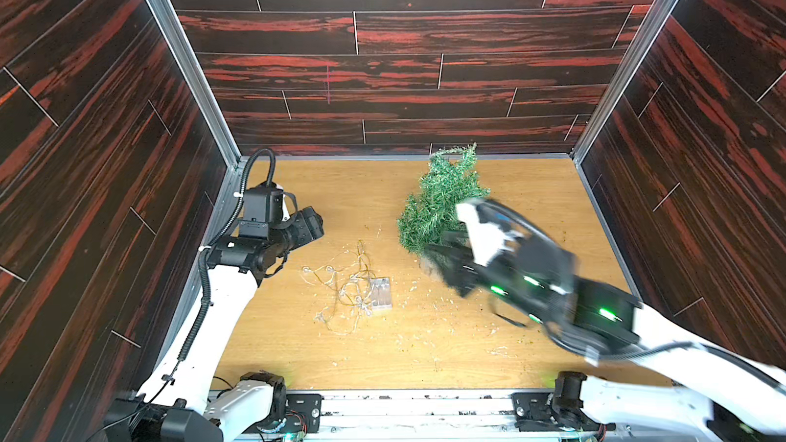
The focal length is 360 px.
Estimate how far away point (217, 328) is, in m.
0.454
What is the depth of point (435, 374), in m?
0.805
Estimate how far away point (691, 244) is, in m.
0.787
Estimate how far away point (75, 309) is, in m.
0.634
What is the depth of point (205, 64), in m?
0.987
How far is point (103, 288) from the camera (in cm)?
70.2
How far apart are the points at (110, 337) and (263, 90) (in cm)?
69.0
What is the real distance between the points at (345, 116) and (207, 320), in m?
0.771
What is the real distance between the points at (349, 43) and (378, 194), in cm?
44.5
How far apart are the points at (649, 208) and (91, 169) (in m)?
1.250
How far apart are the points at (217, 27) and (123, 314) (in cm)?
69.8
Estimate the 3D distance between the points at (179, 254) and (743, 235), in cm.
125.9
